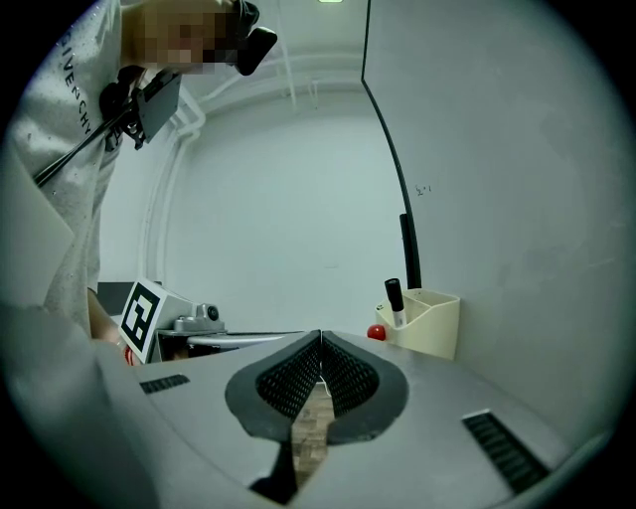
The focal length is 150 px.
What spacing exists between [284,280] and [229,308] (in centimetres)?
68.4

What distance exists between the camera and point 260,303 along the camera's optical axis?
4.452 ft

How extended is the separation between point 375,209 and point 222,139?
2231 mm

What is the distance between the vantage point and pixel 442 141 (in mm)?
175

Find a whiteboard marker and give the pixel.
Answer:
(395, 300)

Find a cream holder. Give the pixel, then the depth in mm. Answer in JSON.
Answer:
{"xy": [427, 323], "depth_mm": 162}

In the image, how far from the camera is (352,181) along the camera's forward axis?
1456mm

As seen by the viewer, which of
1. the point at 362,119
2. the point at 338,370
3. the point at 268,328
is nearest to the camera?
the point at 338,370

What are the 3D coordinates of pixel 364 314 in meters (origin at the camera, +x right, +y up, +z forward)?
(0.410, -0.577, 1.328)

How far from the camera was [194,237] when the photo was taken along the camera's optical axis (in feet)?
4.762

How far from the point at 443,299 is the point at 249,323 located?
158.3 centimetres

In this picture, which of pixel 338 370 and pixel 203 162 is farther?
pixel 203 162

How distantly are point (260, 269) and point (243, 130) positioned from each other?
1.891 meters

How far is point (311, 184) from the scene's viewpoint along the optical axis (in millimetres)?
1457

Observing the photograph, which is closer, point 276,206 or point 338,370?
point 338,370

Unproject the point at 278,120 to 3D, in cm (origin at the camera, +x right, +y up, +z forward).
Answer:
(-55.6, 176.4, 158.3)

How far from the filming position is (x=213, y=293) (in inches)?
54.46

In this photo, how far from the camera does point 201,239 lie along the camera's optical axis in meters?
1.444

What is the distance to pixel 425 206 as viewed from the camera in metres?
0.258
